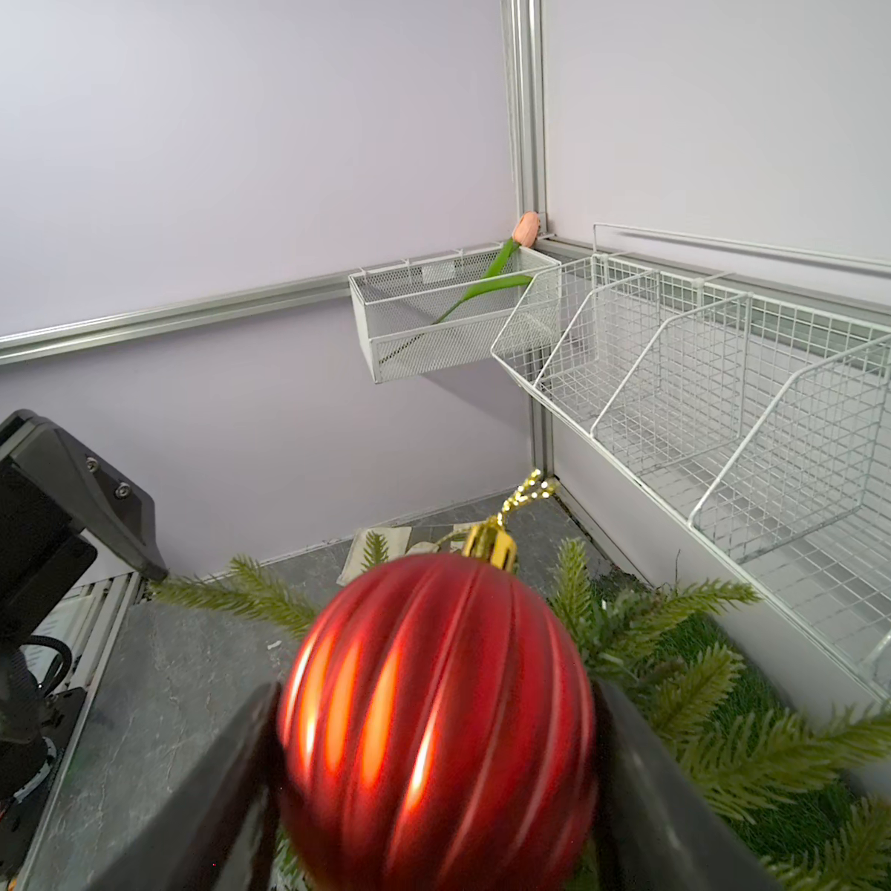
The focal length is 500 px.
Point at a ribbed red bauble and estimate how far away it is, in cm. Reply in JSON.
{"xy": [436, 700], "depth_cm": 6.9}
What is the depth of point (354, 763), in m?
0.067
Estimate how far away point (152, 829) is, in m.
0.058
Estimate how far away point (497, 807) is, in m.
0.064
